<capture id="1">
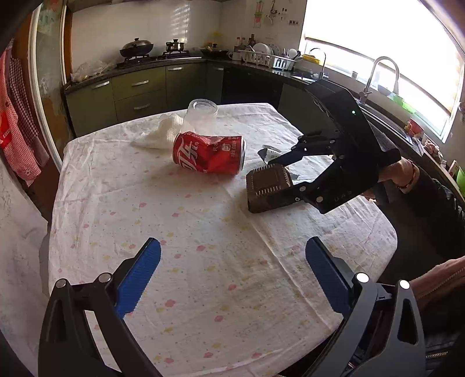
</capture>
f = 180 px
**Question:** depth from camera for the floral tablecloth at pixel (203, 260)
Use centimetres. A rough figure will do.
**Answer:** 19

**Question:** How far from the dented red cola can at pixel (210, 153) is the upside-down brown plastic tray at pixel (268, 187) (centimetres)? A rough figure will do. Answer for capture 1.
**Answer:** 10

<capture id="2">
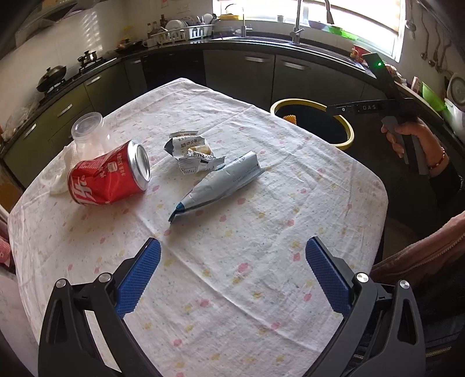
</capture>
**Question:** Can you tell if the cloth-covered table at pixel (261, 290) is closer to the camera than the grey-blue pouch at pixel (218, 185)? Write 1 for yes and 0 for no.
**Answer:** 1

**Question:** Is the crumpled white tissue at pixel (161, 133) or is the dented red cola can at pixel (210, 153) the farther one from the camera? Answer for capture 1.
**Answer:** crumpled white tissue

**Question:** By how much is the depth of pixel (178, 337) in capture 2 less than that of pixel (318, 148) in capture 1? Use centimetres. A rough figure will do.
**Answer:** 10

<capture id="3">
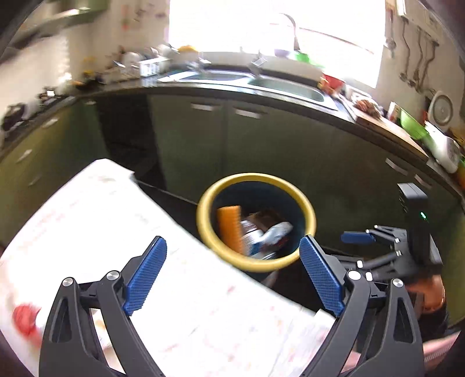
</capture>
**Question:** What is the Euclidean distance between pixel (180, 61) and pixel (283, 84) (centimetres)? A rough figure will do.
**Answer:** 77

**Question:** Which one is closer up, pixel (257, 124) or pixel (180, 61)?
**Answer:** pixel (257, 124)

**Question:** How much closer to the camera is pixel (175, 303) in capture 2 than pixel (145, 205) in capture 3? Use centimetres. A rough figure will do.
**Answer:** 15

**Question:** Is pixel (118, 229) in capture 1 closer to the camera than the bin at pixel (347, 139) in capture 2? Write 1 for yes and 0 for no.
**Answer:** 1

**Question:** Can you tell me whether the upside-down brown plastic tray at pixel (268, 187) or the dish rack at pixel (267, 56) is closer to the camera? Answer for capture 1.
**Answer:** upside-down brown plastic tray

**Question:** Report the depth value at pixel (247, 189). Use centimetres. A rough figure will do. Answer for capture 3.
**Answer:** 43

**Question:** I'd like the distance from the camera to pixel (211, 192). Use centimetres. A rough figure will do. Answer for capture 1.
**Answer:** 27

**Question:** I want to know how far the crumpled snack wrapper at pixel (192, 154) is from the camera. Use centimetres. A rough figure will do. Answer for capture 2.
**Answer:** 21

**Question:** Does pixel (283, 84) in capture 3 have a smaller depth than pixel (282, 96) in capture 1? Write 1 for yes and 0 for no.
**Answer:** 1

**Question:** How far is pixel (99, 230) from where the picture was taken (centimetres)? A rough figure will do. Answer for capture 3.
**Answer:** 24

